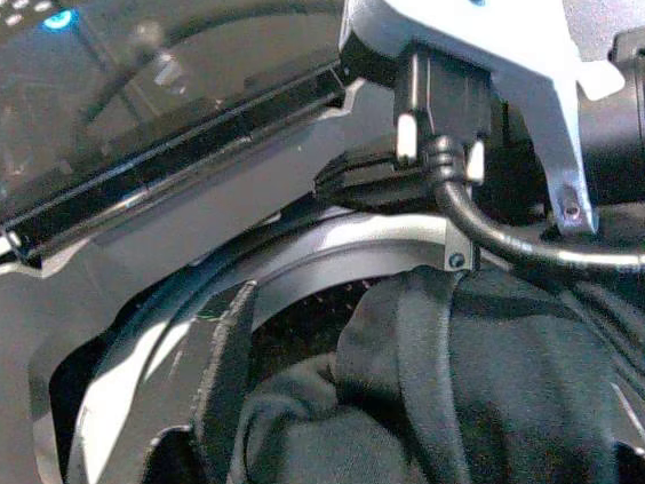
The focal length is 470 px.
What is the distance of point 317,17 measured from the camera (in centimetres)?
40.6

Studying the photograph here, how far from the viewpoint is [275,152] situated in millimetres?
405

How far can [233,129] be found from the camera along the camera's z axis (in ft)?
1.289

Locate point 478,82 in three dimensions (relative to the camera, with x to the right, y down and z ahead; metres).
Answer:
(0.032, -0.033, 0.097)

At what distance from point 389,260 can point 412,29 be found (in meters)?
0.421

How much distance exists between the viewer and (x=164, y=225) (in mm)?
378

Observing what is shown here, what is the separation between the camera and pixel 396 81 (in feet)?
0.320

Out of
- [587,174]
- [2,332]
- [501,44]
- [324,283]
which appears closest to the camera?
[501,44]

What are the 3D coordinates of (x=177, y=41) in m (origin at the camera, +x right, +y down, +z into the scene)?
(-0.115, -0.159, 0.360)

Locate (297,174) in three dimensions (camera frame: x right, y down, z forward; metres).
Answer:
(-0.023, -0.062, 0.426)

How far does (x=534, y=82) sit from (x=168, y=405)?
9.6 centimetres

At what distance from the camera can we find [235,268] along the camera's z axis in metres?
0.461

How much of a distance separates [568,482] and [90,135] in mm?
372

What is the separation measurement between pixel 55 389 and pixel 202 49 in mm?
290

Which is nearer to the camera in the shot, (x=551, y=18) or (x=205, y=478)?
(x=205, y=478)

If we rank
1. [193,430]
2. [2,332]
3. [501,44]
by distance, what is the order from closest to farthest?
1. [193,430]
2. [501,44]
3. [2,332]

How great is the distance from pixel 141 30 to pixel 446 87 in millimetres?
324

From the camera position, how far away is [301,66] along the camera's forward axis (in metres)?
0.416

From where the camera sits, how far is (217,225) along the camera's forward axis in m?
0.405

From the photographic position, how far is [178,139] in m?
0.374

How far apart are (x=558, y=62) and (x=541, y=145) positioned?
2.6 centimetres

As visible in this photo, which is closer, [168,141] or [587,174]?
[587,174]

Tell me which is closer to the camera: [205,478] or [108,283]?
[205,478]
